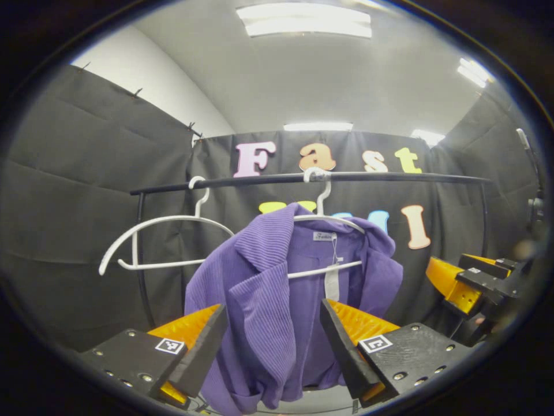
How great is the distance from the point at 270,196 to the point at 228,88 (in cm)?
209.1

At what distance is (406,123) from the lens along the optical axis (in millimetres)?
2020

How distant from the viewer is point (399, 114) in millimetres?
1883

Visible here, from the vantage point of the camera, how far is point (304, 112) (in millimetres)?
2400

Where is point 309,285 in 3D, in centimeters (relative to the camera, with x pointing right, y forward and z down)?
(5.6, 28.2, 14.8)

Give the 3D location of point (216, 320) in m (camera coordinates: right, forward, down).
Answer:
(-0.044, 0.109, 0.097)

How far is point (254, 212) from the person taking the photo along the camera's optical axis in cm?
103.5

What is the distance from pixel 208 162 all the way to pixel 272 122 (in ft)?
6.513

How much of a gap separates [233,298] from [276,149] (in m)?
1.165

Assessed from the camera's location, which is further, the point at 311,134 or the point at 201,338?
the point at 311,134

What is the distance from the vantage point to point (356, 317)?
103 millimetres

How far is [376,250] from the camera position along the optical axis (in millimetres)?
306

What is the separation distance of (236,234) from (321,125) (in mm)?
2925

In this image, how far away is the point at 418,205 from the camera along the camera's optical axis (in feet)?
2.641

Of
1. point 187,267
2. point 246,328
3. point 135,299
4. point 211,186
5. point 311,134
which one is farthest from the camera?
point 311,134

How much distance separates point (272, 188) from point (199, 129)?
1.038m

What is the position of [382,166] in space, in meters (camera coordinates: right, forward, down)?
(0.634, 0.954, -0.280)

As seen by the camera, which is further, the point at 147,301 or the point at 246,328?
the point at 147,301

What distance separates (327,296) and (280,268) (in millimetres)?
170

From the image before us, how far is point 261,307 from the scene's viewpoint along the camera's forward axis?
0.165 metres

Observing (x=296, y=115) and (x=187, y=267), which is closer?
(x=187, y=267)

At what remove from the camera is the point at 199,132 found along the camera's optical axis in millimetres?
1438

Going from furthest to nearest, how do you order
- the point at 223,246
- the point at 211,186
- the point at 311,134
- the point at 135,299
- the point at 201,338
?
the point at 311,134 > the point at 135,299 > the point at 211,186 > the point at 223,246 > the point at 201,338
